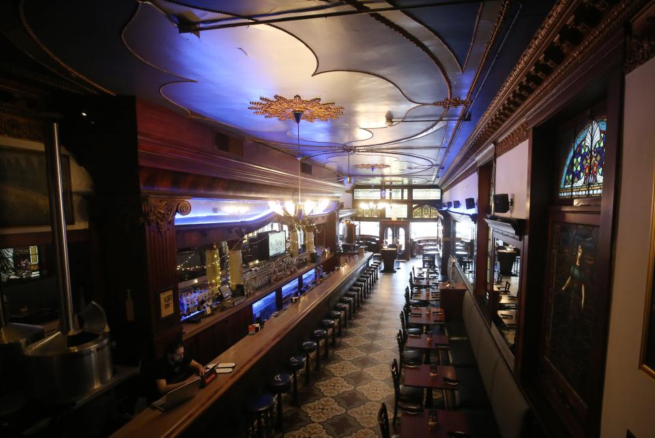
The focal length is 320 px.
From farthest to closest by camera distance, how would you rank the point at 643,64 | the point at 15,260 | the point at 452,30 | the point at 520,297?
the point at 15,260 → the point at 520,297 → the point at 452,30 → the point at 643,64

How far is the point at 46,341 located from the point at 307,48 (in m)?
4.26

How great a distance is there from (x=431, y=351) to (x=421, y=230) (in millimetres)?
15301

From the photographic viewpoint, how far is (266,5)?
2.14 m

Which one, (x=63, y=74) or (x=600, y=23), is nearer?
(x=600, y=23)

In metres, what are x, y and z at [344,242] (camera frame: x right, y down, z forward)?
(1.11, 1.50, 20.19)

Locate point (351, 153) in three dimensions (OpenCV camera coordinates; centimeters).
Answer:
(63, -175, 848)

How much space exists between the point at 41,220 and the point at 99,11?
3.05 meters

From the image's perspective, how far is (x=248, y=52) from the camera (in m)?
2.79

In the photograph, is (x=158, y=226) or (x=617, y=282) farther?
(x=158, y=226)

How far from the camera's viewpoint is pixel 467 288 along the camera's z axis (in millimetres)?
8352

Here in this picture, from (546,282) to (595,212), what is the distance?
128 centimetres

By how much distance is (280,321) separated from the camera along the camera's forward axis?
651 cm

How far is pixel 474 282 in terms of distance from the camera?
22.7 ft

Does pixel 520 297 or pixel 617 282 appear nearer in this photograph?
pixel 617 282

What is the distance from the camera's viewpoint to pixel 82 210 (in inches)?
171

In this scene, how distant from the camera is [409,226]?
68.2 feet

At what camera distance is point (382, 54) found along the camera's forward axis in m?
2.87

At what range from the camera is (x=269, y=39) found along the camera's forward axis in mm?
2570

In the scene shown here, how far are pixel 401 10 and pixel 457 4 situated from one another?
14.2 inches

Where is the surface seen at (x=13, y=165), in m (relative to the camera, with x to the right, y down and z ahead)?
(-3.67, -0.62, 3.69)

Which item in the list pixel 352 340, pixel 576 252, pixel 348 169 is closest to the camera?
pixel 576 252

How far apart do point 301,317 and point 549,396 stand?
454cm
